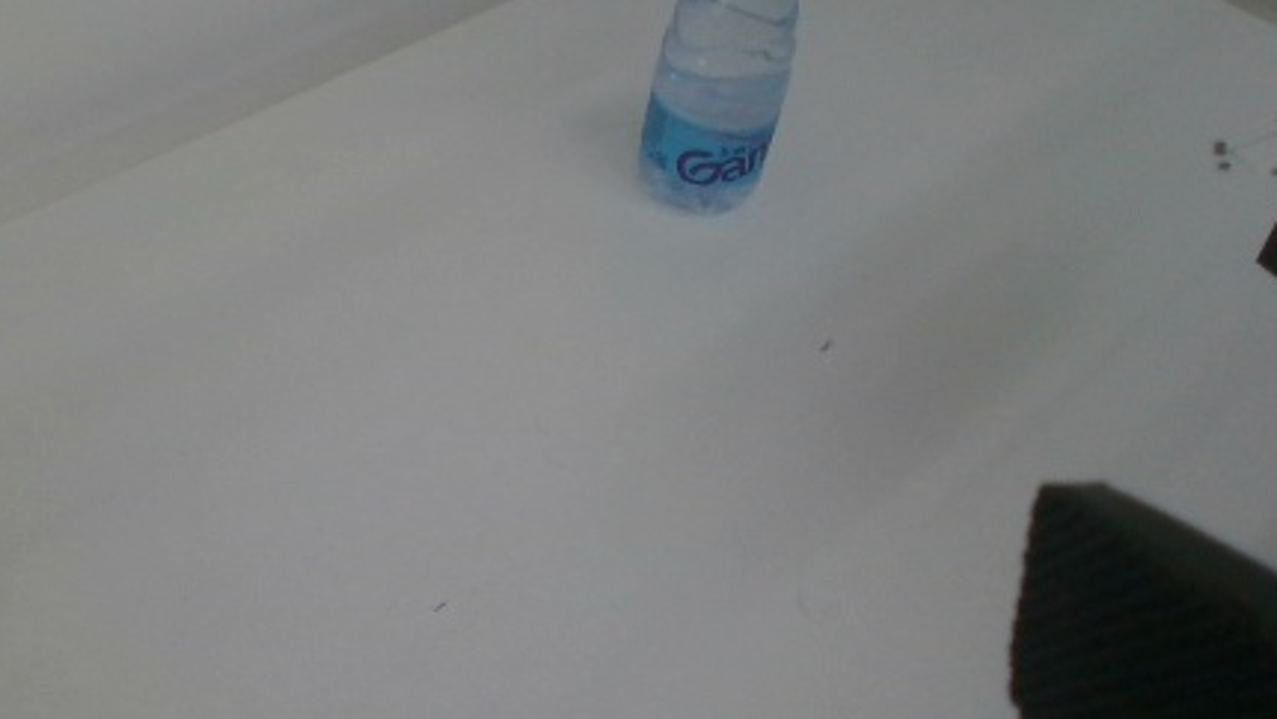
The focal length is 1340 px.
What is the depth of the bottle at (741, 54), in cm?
61.1
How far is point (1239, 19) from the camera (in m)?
0.811
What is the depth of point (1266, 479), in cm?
57.4
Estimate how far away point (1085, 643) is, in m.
0.108
